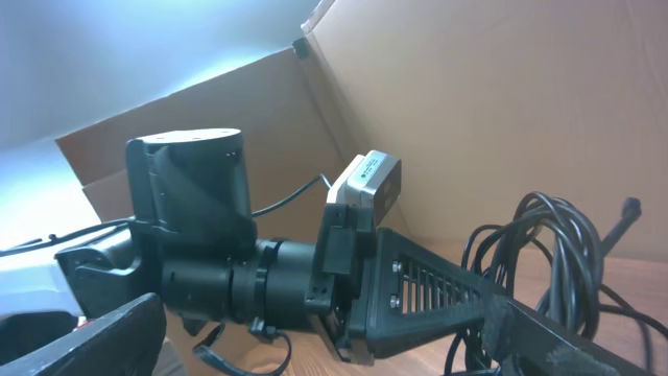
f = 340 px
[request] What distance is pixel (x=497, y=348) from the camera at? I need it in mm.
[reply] The depth is 93 millimeters.
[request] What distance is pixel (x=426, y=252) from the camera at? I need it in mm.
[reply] The depth is 204 millimeters.
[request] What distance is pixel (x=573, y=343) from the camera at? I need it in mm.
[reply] The depth is 67 millimeters.
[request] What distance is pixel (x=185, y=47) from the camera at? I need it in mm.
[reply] The depth is 1412 millimeters.
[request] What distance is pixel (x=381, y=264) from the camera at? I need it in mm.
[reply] The depth is 194 millimeters.
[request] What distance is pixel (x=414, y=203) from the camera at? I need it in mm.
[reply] The depth is 1052 millimeters.
